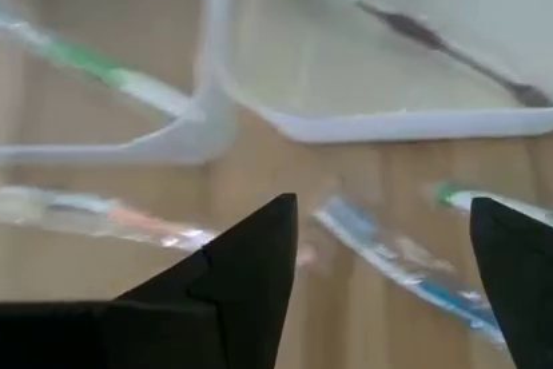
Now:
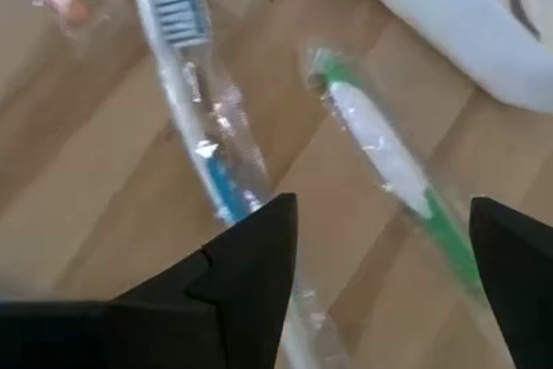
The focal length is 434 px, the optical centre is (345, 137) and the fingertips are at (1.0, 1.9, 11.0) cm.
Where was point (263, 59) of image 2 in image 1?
[406, 212]
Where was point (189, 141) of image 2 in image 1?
[401, 280]
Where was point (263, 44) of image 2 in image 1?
[402, 205]
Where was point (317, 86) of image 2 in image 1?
[443, 205]
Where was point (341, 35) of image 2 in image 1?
[435, 169]
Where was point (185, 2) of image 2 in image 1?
[356, 216]
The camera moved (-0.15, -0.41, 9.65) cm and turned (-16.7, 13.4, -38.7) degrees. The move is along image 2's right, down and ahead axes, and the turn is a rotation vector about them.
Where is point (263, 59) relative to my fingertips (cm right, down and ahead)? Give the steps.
In image 1: (406, 212)
Lens distortion: small
Corrected for the turn = (406, 212) rotated by (16.7, -13.4, 38.7) degrees = (292, 82)
Parallax in x = 292 - 263 = 29 px
Pixels from centre = 292 - 345 = -53 px
Depth = (focal length · move right - pixels from centre · move ahead) / parallax = (434 · (-0.15) - (-53) · 9.65) / 29 = (-65.1 - (-511.45)) / 29 = 446.35 / 29 = 15.4 cm
Right of the camera = (x - centre x) · depth / focal length = (263 - 345) · 15.4 / 434 = -2.9 cm
Down from the camera = (y - centre y) · depth / focal length = (59 - 137) · 15.4 / 434 = -2.8 cm
Offset = (right, down, depth) - fingertips = (-2.9, -2.8, 15.4) - (1.0, 1.9, 11.0) = (-3.9, -4.7, 4.4) cm
Would closing now pinch that exact spot? no
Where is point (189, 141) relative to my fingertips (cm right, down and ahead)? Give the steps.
In image 1: (401, 280)
Lens distortion: small
Corrected for the turn = (401, 280) rotated by (16.7, -13.4, 38.7) degrees = (248, 129)
Parallax in x = 248 - 189 = 59 px
Pixels from centre = 248 - 345 = -97 px
Depth = (focal length · move right - pixels from centre · move ahead) / parallax = (434 · (-0.15) - (-97) · 9.65) / 59 = (-65.1 - (-936.05)) / 59 = 870.95 / 59 = 14.8 cm
Right of the camera = (x - centre x) · depth / focal length = (189 - 345) · 14.8 / 434 = -5.3 cm
Down from the camera = (y - centre y) · depth / focal length = (141 - 137) · 14.8 / 434 = 0.1 cm
Offset = (right, down, depth) - fingertips = (-5.3, 0.1, 14.8) - (1.0, 1.9, 11.0) = (-6.3, -1.8, 3.8) cm
Would closing now pinch that exact spot? no
